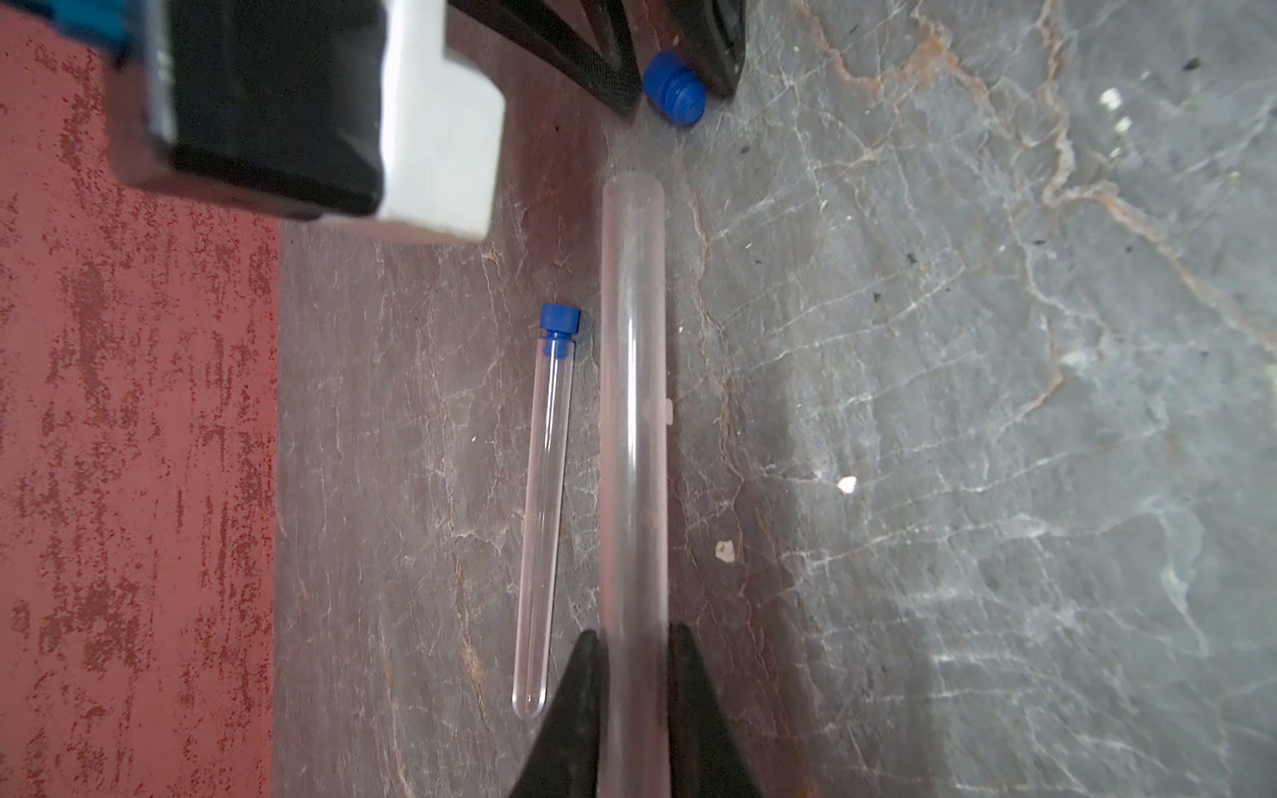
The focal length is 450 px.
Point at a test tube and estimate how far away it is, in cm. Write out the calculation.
Location: (561, 320)
Opposite edges: (523, 718), (560, 305)
Span in pixels = √((560 - 523)² + (718 - 305)²) = 415 px
True span ≈ 16.6 cm
Distance = focal length × true span / span in pixels = 450 × 16.6 / 415 = 18.0 cm
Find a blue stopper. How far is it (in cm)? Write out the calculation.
Location: (671, 84)
Opposite edges: (651, 60), (698, 119)
Span in pixels = √((698 - 651)² + (119 - 60)²) = 75 px
True span ≈ 2.5 cm
Distance = focal length × true span / span in pixels = 450 × 2.5 / 75 = 15.0 cm
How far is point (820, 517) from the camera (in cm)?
12.8
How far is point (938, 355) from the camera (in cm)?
11.2
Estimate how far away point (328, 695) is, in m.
0.348
